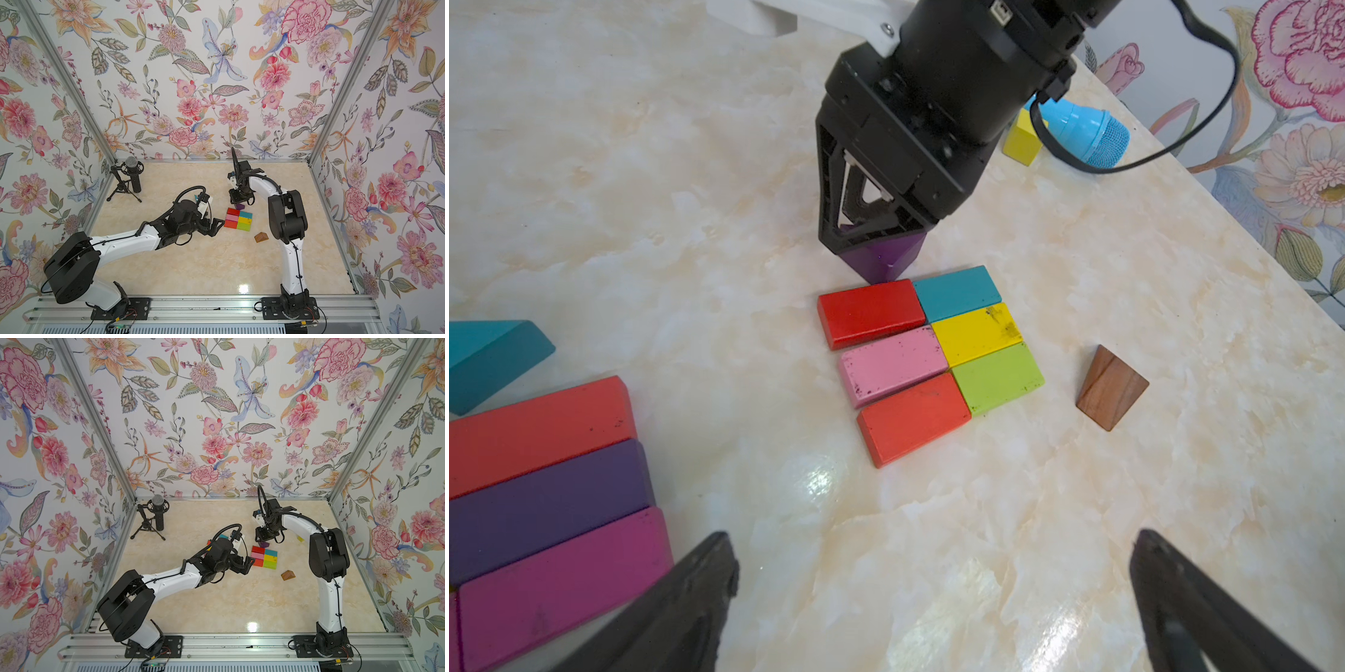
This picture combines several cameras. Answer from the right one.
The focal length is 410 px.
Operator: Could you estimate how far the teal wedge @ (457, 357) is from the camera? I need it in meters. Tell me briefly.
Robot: The depth of the teal wedge @ (457, 357) is 0.179 m.
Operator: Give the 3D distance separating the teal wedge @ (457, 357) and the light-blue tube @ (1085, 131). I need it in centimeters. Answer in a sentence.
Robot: As the crow flies, the teal wedge @ (457, 357) to the light-blue tube @ (1085, 131) is 43.4 cm.
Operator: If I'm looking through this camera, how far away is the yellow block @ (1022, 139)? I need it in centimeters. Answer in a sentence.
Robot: The yellow block @ (1022, 139) appears at a camera distance of 35.6 cm.
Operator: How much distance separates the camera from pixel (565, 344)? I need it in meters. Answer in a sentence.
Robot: In this image, the depth of pixel (565, 344) is roughly 0.218 m.
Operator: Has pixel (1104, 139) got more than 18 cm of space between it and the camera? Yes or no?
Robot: Yes
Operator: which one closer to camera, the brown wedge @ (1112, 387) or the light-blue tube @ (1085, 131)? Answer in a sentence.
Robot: The nearer to the camera, of the brown wedge @ (1112, 387) and the light-blue tube @ (1085, 131), is the brown wedge.
